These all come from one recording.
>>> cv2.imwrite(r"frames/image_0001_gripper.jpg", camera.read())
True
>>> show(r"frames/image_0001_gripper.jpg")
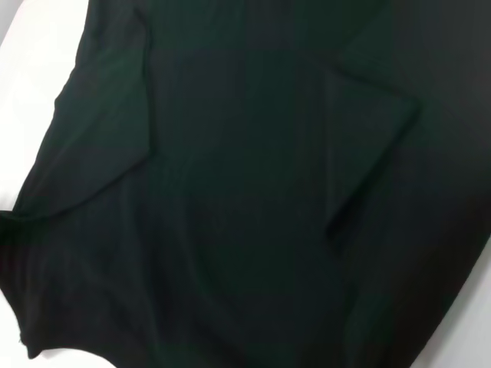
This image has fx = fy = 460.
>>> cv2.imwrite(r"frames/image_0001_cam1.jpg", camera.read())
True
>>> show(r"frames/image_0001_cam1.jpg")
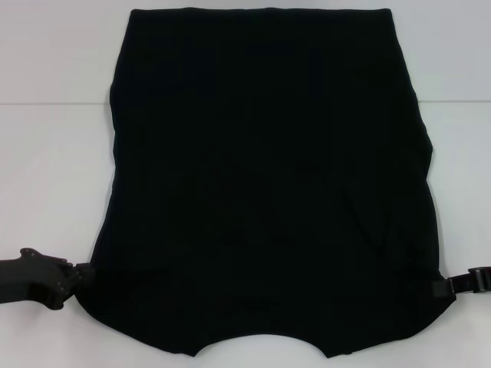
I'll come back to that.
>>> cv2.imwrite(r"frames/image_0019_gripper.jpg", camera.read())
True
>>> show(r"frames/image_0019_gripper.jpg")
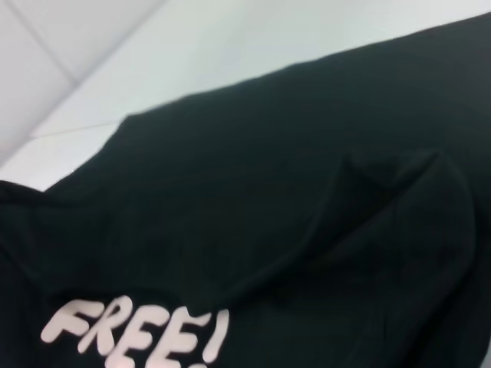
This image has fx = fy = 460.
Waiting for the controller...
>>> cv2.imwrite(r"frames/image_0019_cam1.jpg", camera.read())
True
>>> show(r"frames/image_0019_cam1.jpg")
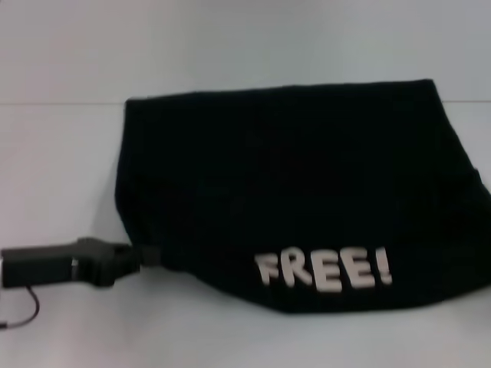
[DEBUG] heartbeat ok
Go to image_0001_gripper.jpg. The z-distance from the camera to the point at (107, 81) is 46 cm.
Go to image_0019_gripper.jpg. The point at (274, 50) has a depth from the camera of 63 cm.
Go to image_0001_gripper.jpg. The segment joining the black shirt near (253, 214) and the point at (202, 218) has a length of 4 cm.
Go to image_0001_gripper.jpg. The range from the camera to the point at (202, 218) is 31 cm.
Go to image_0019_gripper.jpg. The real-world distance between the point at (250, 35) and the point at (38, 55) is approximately 51 cm.
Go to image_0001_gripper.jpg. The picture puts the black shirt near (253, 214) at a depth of 29 cm.
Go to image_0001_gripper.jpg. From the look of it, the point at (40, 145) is 51 cm from the camera.
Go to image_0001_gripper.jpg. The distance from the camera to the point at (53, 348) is 37 cm.
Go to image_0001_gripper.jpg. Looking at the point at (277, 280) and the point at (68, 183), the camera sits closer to the point at (277, 280).
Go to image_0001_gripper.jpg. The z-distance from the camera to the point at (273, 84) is 32 cm.
